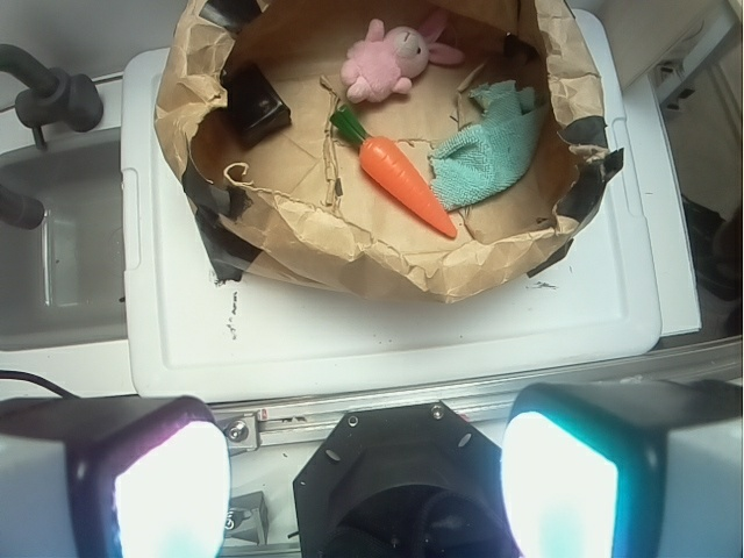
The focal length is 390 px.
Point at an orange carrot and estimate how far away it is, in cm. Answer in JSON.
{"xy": [402, 179], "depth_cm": 27.7}
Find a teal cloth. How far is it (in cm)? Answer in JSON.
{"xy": [487, 145], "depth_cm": 27.7}
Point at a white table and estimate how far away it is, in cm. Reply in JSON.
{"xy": [383, 336], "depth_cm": 29.0}
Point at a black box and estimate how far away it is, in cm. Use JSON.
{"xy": [256, 104], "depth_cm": 28.2}
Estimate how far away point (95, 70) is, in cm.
32.5
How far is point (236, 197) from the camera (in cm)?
16.9
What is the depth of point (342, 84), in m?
0.302
